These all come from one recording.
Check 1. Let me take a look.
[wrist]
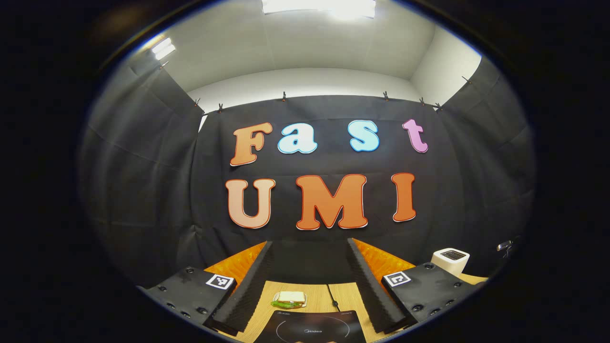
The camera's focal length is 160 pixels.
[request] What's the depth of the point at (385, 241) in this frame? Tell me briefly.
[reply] Its depth is about 63.1 cm.
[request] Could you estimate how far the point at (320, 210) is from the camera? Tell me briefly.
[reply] Roughly 73.8 cm from the viewpoint.
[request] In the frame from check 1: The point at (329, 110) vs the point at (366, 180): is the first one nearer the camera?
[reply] no
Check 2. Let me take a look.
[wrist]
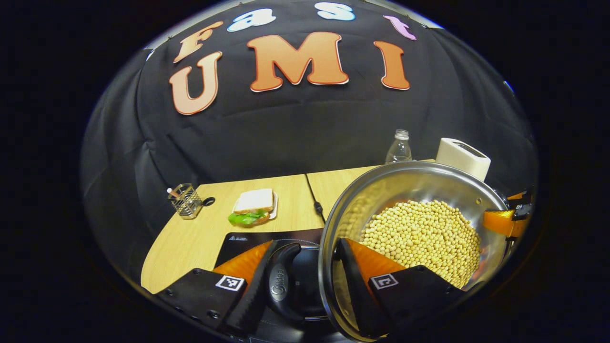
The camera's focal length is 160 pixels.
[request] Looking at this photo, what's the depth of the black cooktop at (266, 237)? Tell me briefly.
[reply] It's 28.2 cm away.
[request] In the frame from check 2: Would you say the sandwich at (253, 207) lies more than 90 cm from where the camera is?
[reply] no
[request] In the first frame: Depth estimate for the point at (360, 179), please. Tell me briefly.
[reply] About 75.6 cm from the camera.
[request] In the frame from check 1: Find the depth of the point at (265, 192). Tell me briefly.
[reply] The point at (265, 192) sits about 78.7 cm away.
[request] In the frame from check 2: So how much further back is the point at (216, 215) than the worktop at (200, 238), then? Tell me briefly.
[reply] Just about 10.0 cm.
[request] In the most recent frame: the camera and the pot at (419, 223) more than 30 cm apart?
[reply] no
